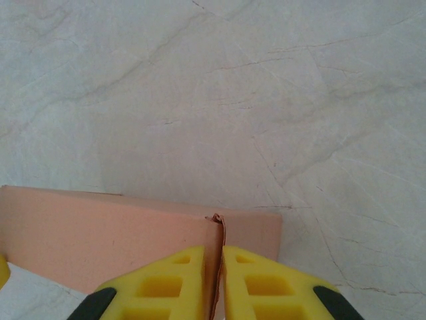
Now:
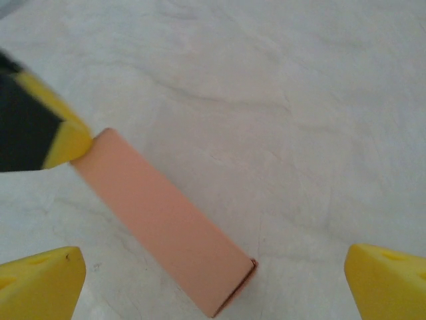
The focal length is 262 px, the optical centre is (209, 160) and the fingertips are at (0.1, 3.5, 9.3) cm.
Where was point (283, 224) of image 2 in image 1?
[283, 131]
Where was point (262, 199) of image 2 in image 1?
[243, 123]
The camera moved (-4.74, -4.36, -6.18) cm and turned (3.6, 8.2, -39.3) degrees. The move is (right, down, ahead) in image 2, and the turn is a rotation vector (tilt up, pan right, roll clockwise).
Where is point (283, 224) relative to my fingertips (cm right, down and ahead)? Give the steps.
In image 1: (283, 131)
Lens distortion: small
Without the rotation = (283, 131) rotated by (-3.6, -8.2, 39.3) degrees = (243, 187)
Disparity in x = 243 - 283 = -40 px
Pixels from centre = 243 - 209 = 34 px
Depth = (focal length * move right - pixels from centre * move ahead) / disparity = (262 * (-4.74) - 34 * (-6.18)) / (-40) = (-1241.88 - (-210.12)) / (-40) = -1031.76 / (-40) = 25.8 cm
Right of the camera = (x - centre x) * depth / focal length = (283 - 209) * 25.8 / 262 = 7.3 cm
Down from the camera = (y - centre y) * depth / focal length = (224 - 160) * 25.8 / 262 = 6.3 cm
Offset = (right, down, depth) - fingertips = (7.3, 6.3, 25.8) - (0.1, 3.5, 9.3) = (7.2, 2.8, 16.5) cm
Would the fingertips close on that exact spot? no
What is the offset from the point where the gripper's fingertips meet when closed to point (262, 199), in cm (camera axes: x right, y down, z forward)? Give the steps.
In image 1: (243, 123)
Lens distortion: small
Without the rotation = (243, 123) rotated by (-3.6, -8.2, 39.3) degrees = (218, 156)
Disparity in x = 218 - 262 = -44 px
Pixels from centre = 218 - 209 = 9 px
Depth = (focal length * move right - pixels from centre * move ahead) / disparity = (262 * (-4.74) - 9 * (-6.18)) / (-44) = (-1241.88 - (-55.62)) / (-44) = -1186.26 / (-44) = 27.0 cm
Right of the camera = (x - centre x) * depth / focal length = (262 - 209) * 27.0 / 262 = 5.5 cm
Down from the camera = (y - centre y) * depth / focal length = (199 - 160) * 27.0 / 262 = 4.0 cm
Offset = (right, down, depth) - fingertips = (5.5, 4.0, 27.0) - (0.1, 3.5, 9.3) = (5.4, 0.5, 17.7) cm
Would the fingertips close on that exact spot? no
